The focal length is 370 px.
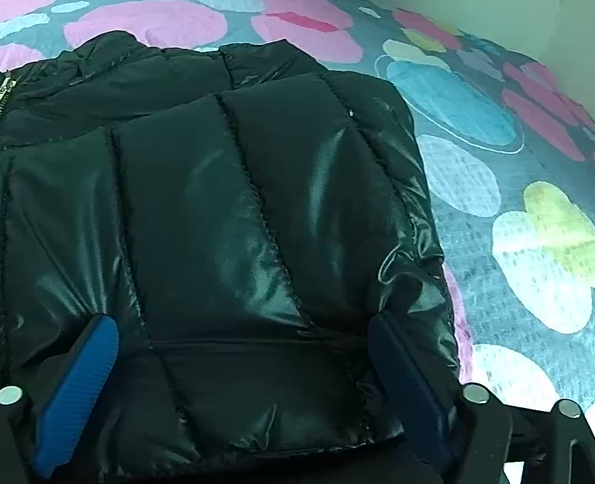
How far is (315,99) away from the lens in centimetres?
14.9

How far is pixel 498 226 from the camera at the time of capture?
0.684 feet

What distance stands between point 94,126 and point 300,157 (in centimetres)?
10.0

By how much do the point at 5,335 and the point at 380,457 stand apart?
12.5cm

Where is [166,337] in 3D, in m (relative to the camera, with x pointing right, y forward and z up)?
(-0.040, 0.106, -0.030)

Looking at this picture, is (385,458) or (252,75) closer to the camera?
(385,458)

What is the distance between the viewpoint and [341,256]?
0.408ft

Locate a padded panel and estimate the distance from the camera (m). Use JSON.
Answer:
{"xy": [269, 254], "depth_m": 0.120}

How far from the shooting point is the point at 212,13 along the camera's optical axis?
319mm

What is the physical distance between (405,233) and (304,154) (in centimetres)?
4.7

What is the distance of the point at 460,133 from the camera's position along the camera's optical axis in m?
0.275

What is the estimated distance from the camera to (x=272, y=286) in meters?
0.116

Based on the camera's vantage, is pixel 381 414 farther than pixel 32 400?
Yes

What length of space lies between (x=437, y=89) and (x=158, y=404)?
0.352 meters

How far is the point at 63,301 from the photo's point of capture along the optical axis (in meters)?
0.095

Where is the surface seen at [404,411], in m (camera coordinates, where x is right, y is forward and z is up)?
(0.028, 0.083, -0.042)

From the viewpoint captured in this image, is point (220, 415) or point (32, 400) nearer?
point (32, 400)

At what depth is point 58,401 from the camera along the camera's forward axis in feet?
0.207
